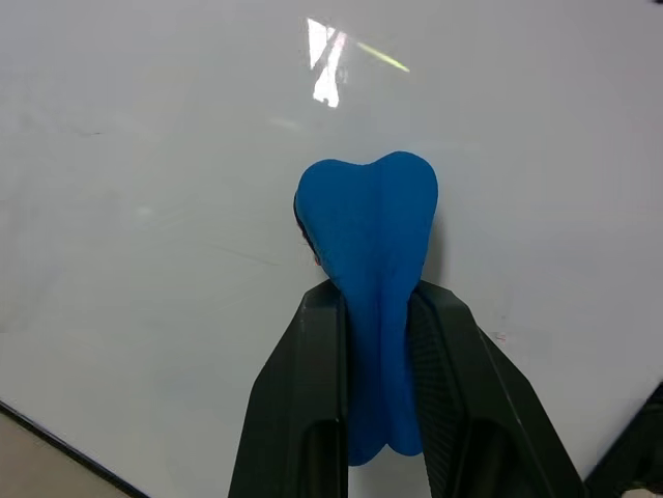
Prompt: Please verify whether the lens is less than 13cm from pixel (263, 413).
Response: Yep

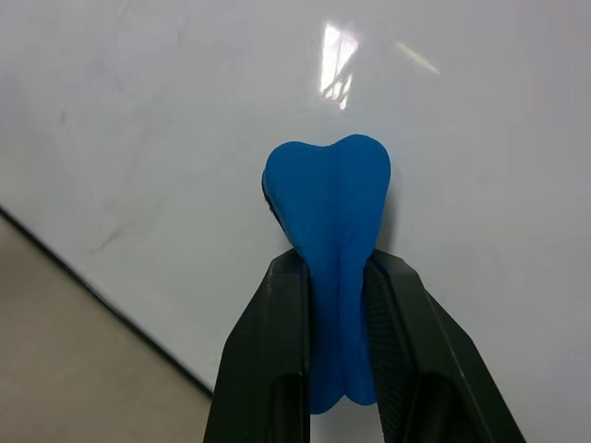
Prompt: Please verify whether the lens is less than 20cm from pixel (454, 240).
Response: Yep

